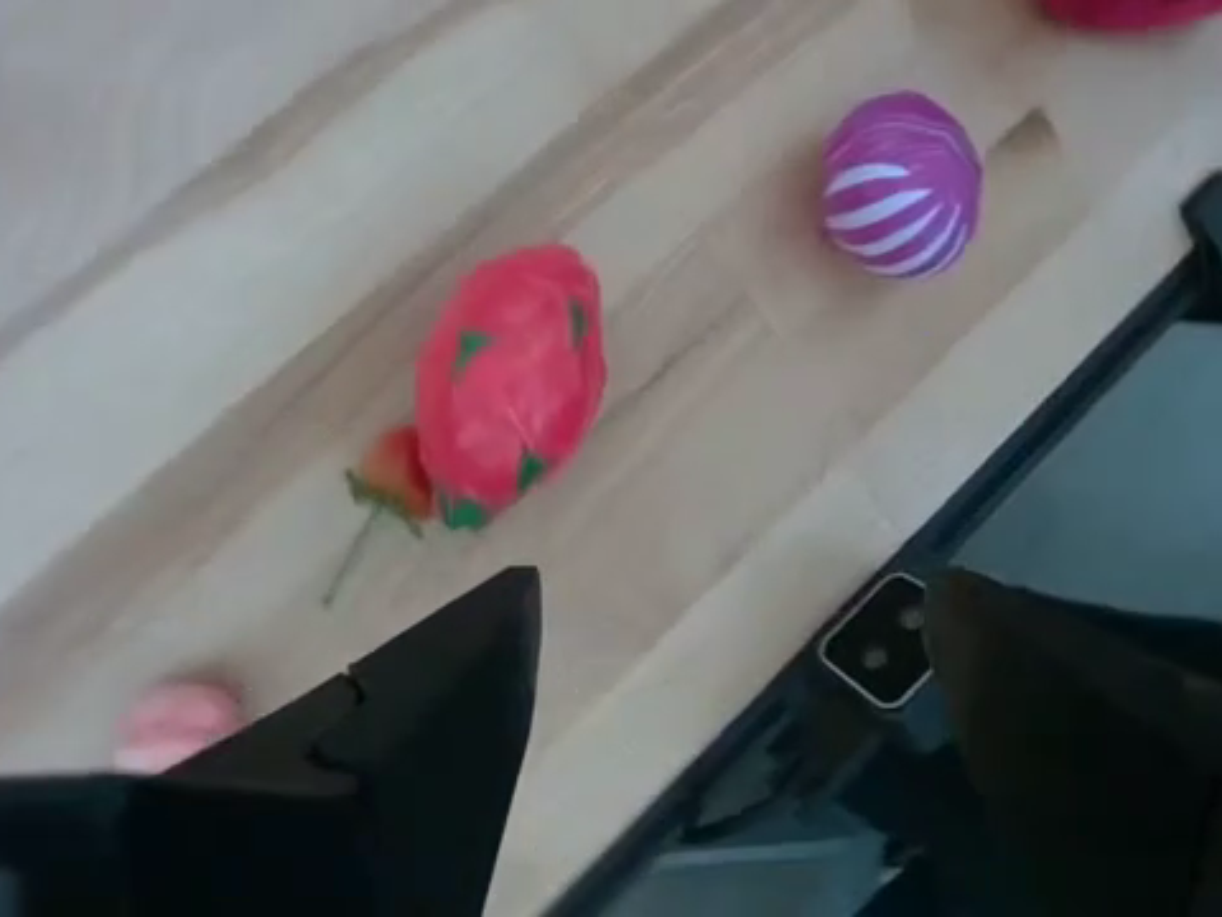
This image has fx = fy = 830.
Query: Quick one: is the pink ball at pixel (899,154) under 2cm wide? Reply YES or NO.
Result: NO.
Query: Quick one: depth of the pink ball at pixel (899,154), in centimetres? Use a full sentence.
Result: The photo places the pink ball at pixel (899,154) at a depth of 22.7cm.
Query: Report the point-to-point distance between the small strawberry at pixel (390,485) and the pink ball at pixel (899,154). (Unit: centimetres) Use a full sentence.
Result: Measured in 3D, the distance from the small strawberry at pixel (390,485) to the pink ball at pixel (899,154) is 16.6cm.
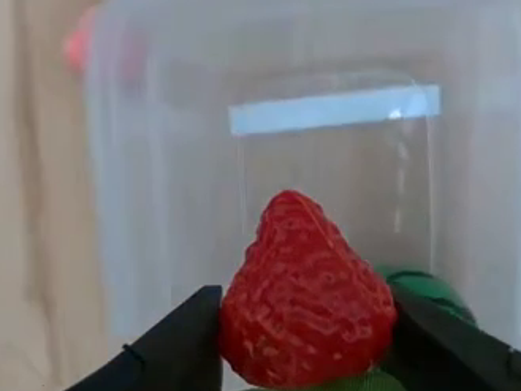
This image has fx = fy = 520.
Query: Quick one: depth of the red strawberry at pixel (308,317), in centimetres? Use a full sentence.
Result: The photo places the red strawberry at pixel (308,317) at a depth of 8.4cm.
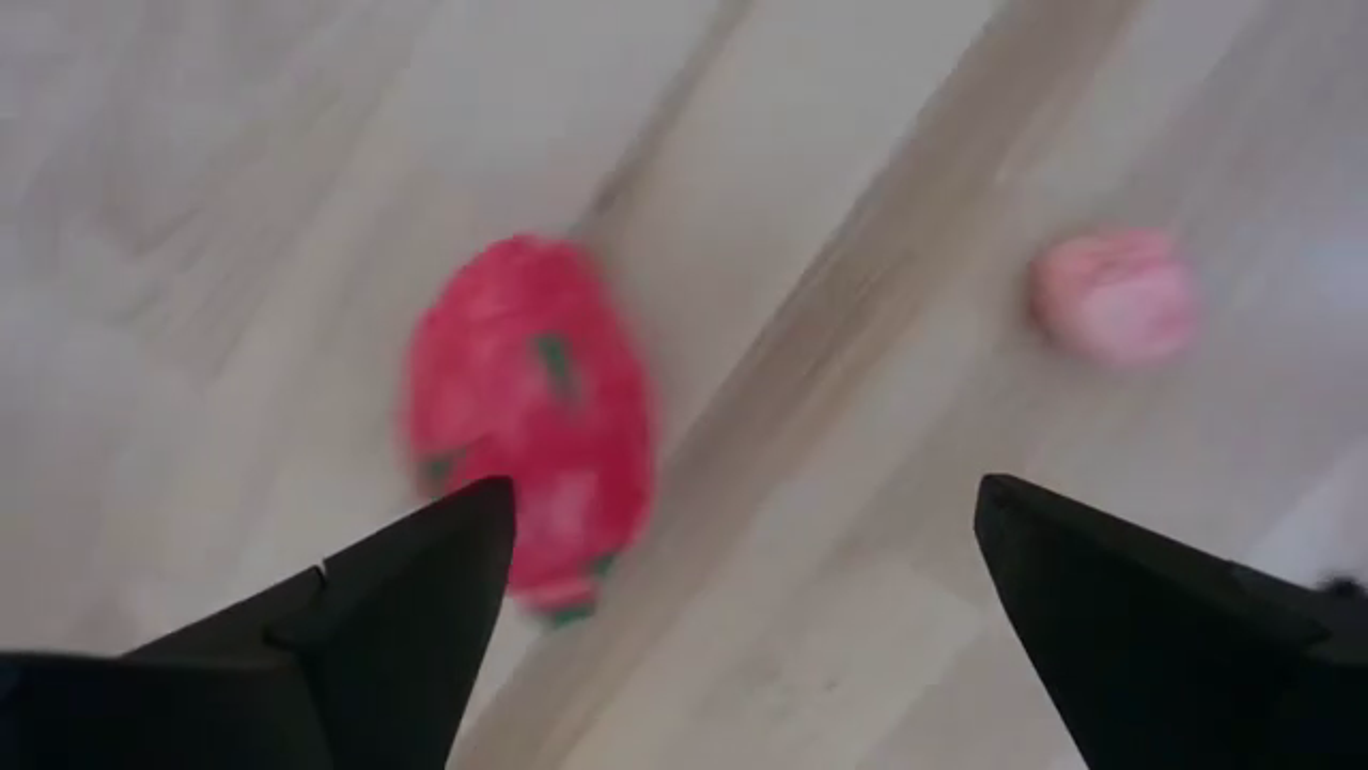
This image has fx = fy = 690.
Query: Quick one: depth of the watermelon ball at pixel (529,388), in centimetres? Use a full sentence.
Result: The photo places the watermelon ball at pixel (529,388) at a depth of 11.5cm.
